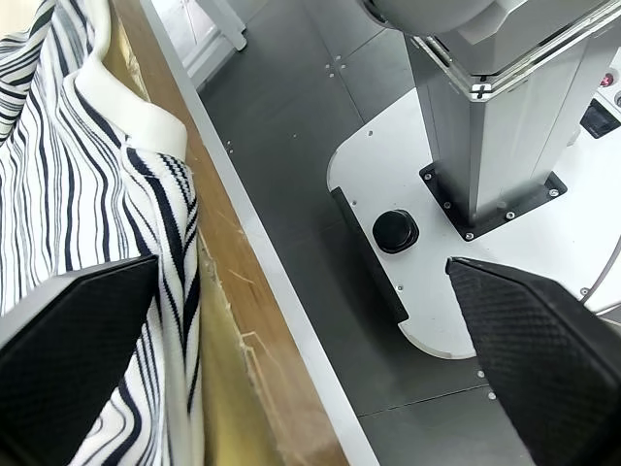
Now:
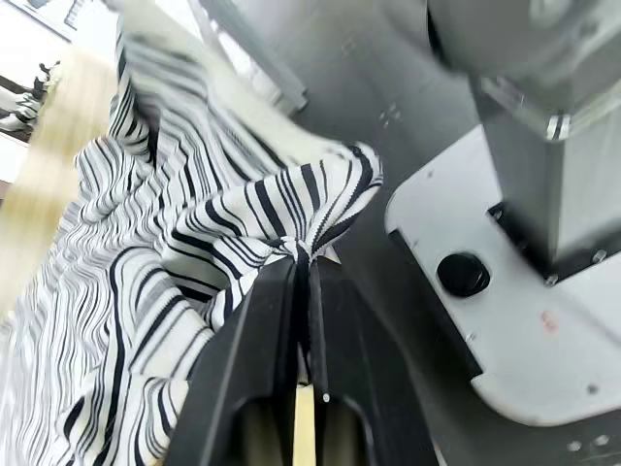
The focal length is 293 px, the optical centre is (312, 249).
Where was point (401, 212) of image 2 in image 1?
[342, 169]
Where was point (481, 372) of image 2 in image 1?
[407, 317]
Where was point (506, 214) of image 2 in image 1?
[436, 175]
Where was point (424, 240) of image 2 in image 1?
[362, 199]
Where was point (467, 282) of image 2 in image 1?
[398, 239]
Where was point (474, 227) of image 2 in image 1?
[408, 188]
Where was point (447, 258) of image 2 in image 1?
[382, 216]
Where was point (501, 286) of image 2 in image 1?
[427, 242]
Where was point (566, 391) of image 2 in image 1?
hidden
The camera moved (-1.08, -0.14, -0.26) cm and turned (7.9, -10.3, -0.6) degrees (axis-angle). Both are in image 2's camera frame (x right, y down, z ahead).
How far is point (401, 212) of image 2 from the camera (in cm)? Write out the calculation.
Same point in image 1: (342, 169)
Lens distortion: small
Corrected for the turn = (342, 169) rotated by (-7.9, 10.3, 0.6) degrees = (396, 210)
Parallax in x = 396 - 401 = -5 px, too small to triangulate
Depth by eye: about 66.4 cm
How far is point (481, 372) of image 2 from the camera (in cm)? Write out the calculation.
Same point in image 1: (407, 317)
Lens distortion: small
Corrected for the turn = (407, 317) rotated by (-7.9, 10.3, 0.6) degrees = (475, 370)
Parallax in x = 475 - 481 = -6 px, too small to triangulate
Depth by eye: about 49.3 cm
